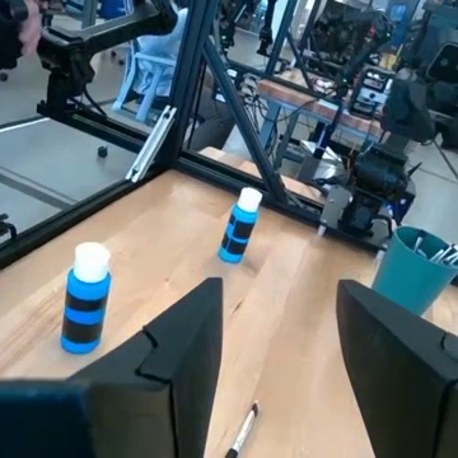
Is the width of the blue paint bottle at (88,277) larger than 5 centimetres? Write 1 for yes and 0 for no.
0
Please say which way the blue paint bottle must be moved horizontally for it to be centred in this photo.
right
